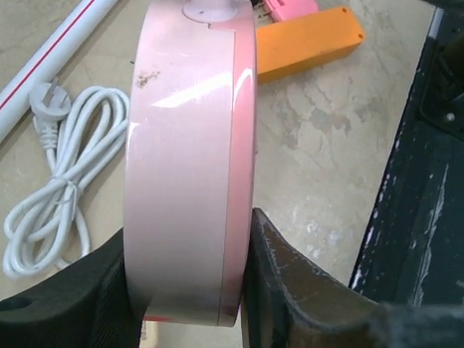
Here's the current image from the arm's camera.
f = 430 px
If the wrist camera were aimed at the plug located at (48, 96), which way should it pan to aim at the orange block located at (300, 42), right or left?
right
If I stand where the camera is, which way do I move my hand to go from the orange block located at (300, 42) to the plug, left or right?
left
